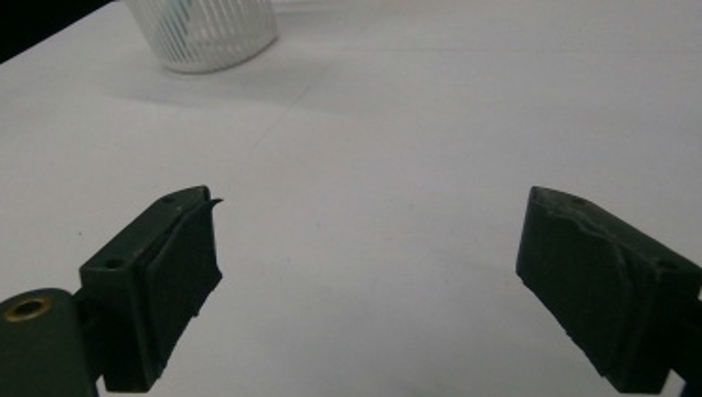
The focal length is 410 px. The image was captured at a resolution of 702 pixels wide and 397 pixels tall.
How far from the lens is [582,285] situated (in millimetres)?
81

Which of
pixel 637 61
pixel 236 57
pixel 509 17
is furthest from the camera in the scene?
pixel 236 57

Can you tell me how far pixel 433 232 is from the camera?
181 millimetres

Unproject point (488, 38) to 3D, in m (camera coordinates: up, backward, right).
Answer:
(0.114, -0.295, 0.098)

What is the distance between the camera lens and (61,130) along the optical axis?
0.34 metres

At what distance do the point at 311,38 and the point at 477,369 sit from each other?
311 millimetres

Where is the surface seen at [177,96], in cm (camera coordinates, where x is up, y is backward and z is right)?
(8.5, -33.5, -14.5)

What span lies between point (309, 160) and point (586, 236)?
17.3cm

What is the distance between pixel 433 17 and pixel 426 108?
13.3 centimetres

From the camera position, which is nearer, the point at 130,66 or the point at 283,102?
the point at 283,102

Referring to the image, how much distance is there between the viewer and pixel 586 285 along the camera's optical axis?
80 mm

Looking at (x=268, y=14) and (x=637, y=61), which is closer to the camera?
(x=637, y=61)

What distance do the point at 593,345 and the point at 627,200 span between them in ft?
0.39

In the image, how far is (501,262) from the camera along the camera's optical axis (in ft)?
0.54

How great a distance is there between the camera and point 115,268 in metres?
0.07

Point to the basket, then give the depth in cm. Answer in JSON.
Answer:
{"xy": [204, 21], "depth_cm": 32.0}

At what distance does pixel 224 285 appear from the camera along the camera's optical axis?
0.18 meters

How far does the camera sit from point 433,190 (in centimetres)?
19.9
